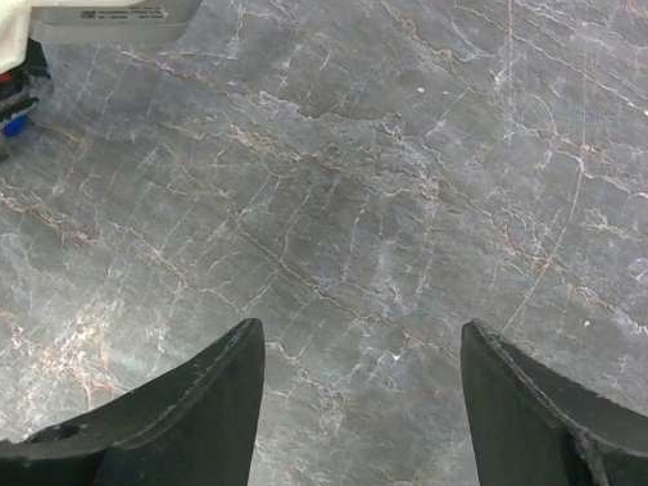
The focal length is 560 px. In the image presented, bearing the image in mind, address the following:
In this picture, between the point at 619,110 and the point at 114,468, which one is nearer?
the point at 114,468

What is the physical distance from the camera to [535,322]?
0.251 m

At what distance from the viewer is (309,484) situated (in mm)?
242

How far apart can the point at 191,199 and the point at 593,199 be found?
191 mm

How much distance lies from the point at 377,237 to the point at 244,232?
62 millimetres

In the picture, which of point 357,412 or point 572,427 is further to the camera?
point 357,412

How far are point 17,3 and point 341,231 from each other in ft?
0.514

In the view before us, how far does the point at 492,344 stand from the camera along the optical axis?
0.116 meters

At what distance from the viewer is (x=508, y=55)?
271mm

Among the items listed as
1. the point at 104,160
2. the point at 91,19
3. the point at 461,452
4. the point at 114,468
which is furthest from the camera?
the point at 104,160

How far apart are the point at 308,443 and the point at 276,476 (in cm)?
2.0

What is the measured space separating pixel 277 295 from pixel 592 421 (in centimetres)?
18.8

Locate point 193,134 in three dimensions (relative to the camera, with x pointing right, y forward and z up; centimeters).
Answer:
(-6.0, 26.7, 5.1)

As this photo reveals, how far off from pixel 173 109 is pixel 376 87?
3.79 inches

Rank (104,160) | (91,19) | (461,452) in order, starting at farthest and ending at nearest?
(104,160) → (461,452) → (91,19)

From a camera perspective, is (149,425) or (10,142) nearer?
(149,425)

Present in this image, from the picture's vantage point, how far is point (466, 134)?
26.5 centimetres

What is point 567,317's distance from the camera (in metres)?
0.251

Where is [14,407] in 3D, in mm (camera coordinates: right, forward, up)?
(-134, 249, -72)

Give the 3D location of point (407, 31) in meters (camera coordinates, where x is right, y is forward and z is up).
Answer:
(0.041, 0.273, 0.104)

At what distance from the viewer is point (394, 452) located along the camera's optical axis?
0.797ft

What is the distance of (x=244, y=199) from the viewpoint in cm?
26.2

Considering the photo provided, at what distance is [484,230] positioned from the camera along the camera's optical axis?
0.258 meters
